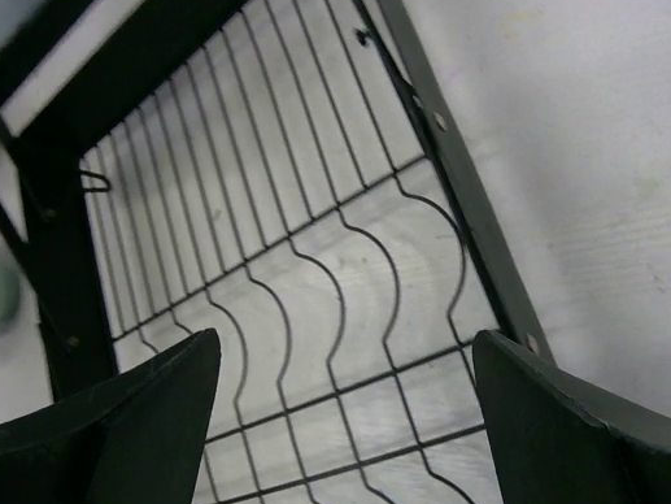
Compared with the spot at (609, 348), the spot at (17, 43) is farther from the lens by four centimetres.
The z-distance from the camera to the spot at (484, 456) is twenty-four centimetres.
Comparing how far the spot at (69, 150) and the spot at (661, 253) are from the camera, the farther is the spot at (69, 150).
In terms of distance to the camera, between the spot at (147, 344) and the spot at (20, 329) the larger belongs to the spot at (20, 329).
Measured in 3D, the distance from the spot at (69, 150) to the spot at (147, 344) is sixteen centimetres.
